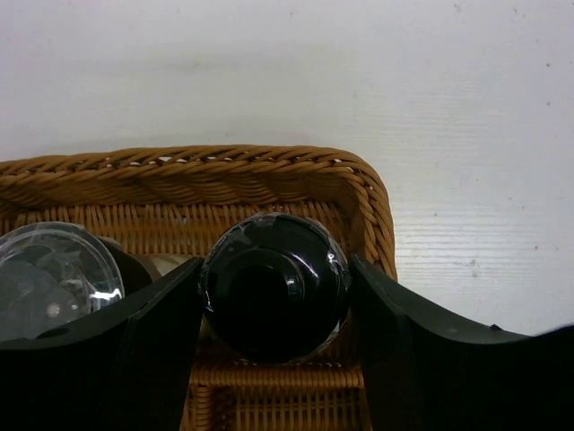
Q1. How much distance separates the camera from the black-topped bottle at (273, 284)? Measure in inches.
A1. ~4.5 in

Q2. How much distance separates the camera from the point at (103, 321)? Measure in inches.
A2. ~3.2 in

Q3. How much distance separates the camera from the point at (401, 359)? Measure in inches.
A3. ~3.1 in

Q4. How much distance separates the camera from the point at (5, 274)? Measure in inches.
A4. ~4.8 in

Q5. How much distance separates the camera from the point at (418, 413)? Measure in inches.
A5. ~2.8 in

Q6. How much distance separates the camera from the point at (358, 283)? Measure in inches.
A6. ~5.0 in

